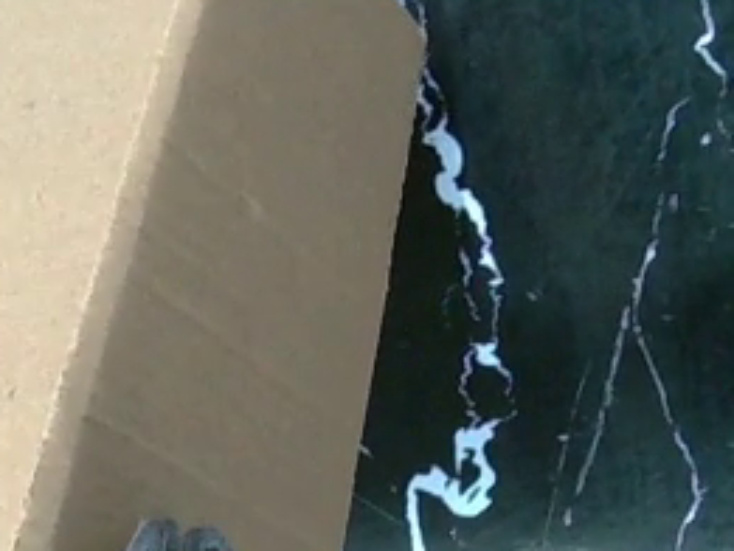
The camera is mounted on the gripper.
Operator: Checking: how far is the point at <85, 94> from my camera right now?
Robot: 171 millimeters.
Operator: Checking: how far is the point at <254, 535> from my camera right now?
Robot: 163 millimeters.
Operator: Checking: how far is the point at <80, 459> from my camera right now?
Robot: 138 millimeters.
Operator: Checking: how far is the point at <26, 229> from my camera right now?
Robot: 164 millimeters.
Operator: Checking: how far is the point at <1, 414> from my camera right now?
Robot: 146 millimeters.
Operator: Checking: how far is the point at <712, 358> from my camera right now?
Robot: 224 millimeters.
